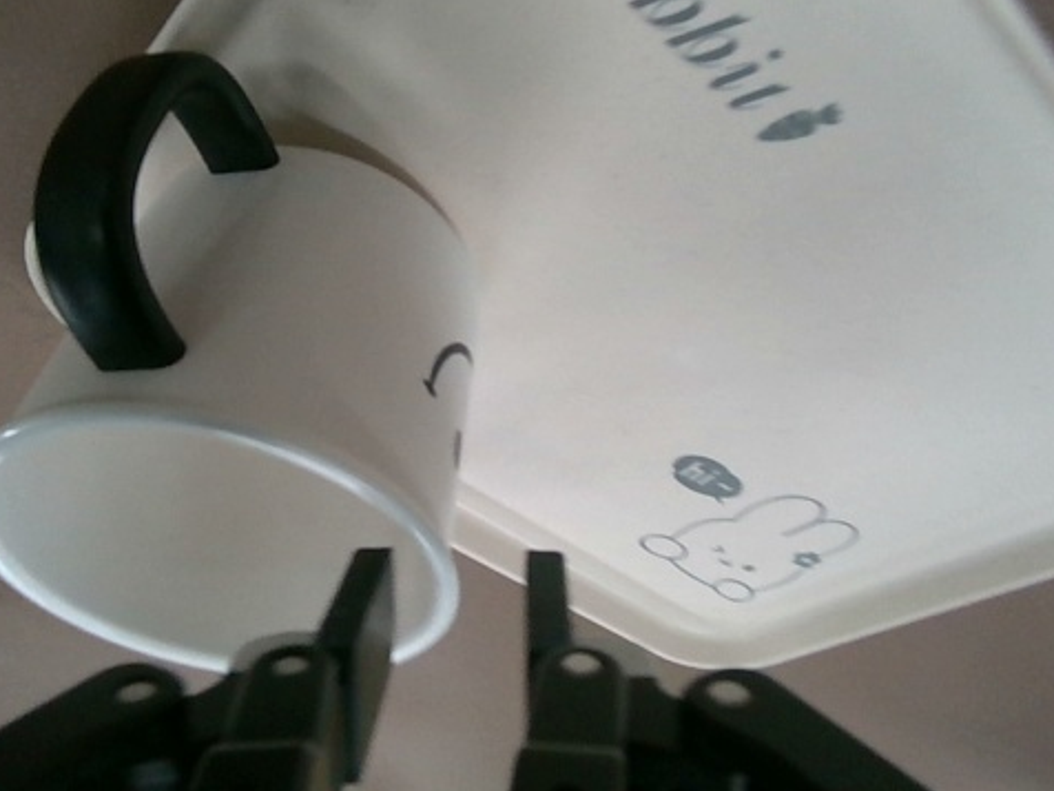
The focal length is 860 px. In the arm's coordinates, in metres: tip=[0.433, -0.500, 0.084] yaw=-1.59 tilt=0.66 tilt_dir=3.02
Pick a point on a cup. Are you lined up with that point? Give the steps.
Cup: pixel (240, 419)
Where the gripper would land if lowered vertically: (456, 622)
Gap right in the picture: about -0.030 m
Gap up in the picture: about 0.056 m
Picture right, in the arm's axes = (cos(yaw), sin(yaw)) = (cos(-1.59), sin(-1.59)) = (-0.019, -1.000)
Picture up, in the arm's axes = (-sin(yaw), cos(yaw)) = (1.000, -0.019)
Move = gap right * picture right + gap up * picture up = -0.030 * (-0.019, -1.000) + 0.056 * (1.000, -0.019) = (0.057, 0.029) m
New position = tip + move = (0.433, -0.500) + (0.057, 0.029) = (0.490, -0.471) m
Length of the move = sqrt(0.057^2 + 0.029^2) = 0.064 m
Lined up (within 0.02 m)? 0.064 >= 0.02, so no
